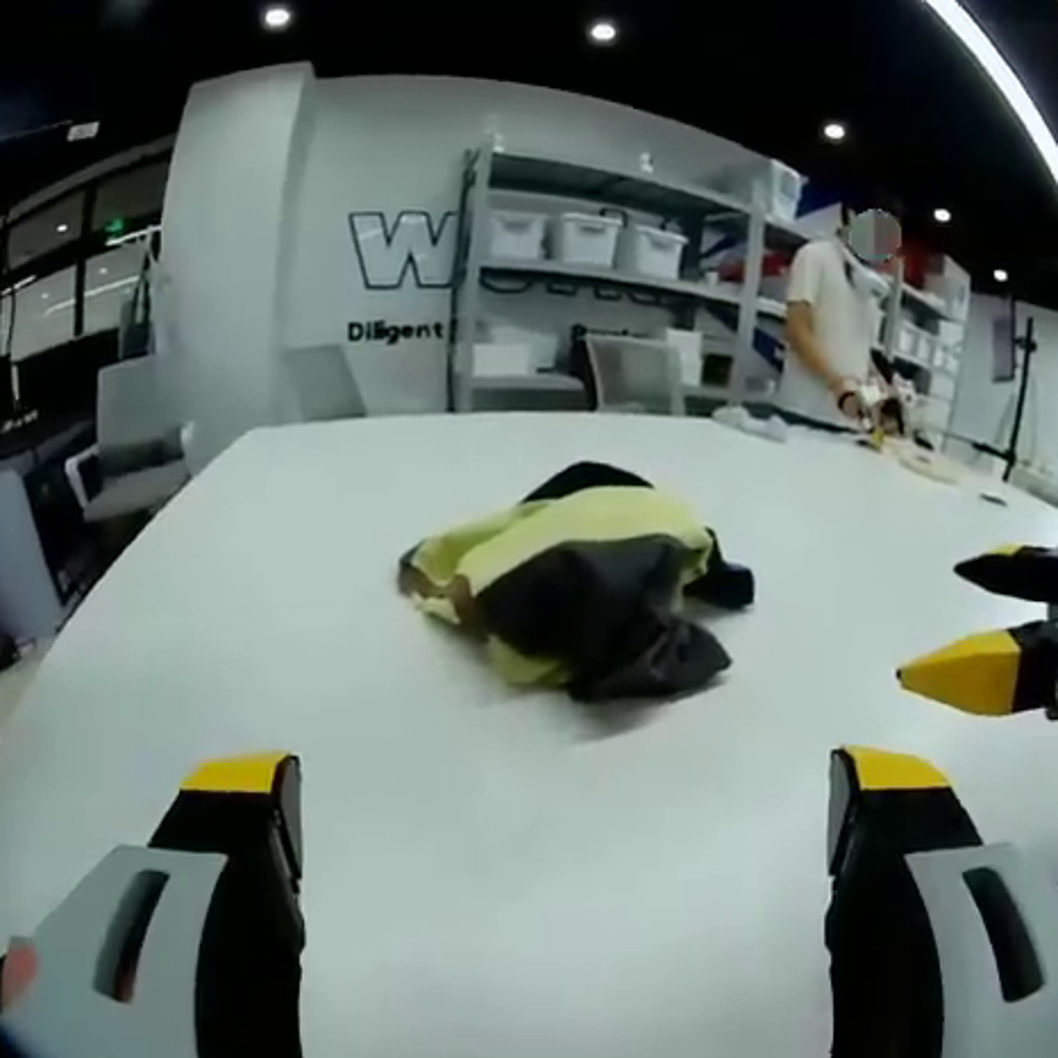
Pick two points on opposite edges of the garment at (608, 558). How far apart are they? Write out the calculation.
True size: about 16.4 cm
Opposite edges: (508, 680), (663, 493)
Apparent size = sqrt((663 - 508)^2 + (680 - 493)^2) = 243 px
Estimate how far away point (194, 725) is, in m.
0.211
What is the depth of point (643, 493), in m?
0.337
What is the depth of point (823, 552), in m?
0.516
